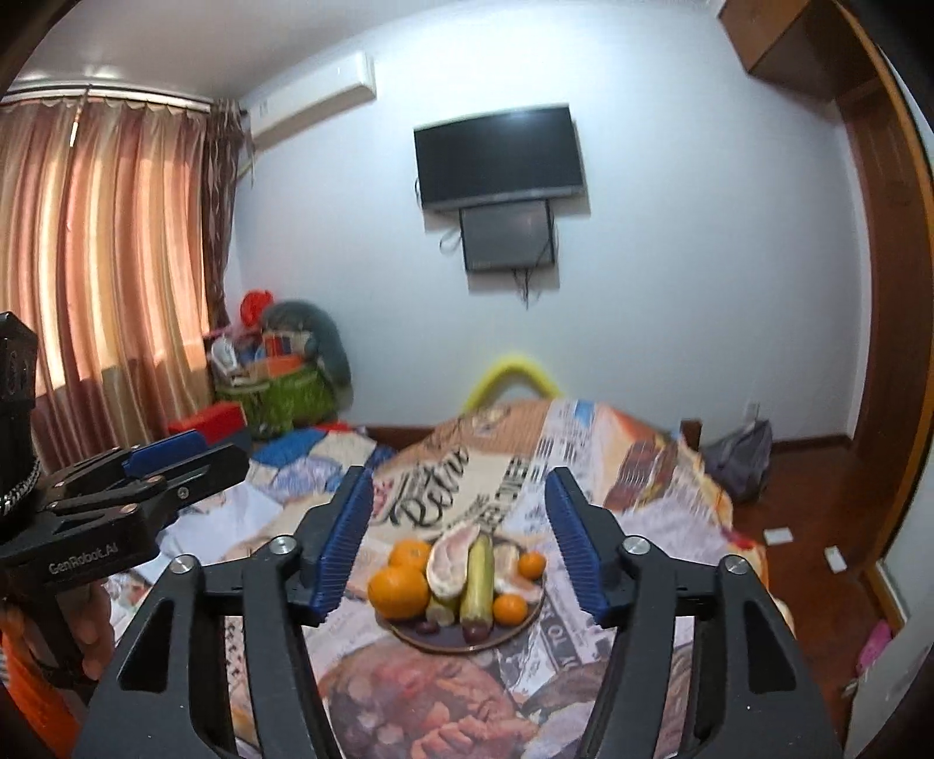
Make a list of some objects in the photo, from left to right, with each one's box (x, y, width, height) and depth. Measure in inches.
- striped curtain: [201, 100, 44, 229]; 59.9 in
- green bag: [216, 365, 121, 74]; 62.6 in
- orange fruit: [367, 566, 63, 55]; 12.8 in
- dark round plate: [386, 536, 160, 118]; 12.4 in
- orange fruit: [388, 539, 43, 35]; 15.9 in
- flat-screen television: [414, 106, 170, 104]; 50.6 in
- peeled pomelo: [426, 523, 54, 78]; 14.3 in
- green cucumber: [460, 533, 34, 112]; 12.5 in
- orange fruit: [492, 594, 36, 33]; 12.6 in
- peeled pomelo: [493, 543, 49, 62]; 14.7 in
- orange fruit: [517, 551, 29, 30]; 14.8 in
- gray plastic bag: [700, 420, 73, 83]; 44.1 in

